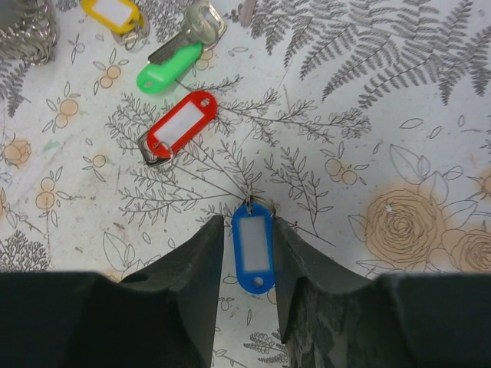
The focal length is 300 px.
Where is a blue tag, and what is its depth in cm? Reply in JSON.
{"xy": [251, 225], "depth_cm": 16.7}
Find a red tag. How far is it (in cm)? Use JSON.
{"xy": [196, 109], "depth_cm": 17.7}
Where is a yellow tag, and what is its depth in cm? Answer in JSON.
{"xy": [118, 14], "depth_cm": 18.9}
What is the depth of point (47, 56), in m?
0.19
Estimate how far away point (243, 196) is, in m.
0.17
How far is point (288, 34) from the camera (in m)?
0.18
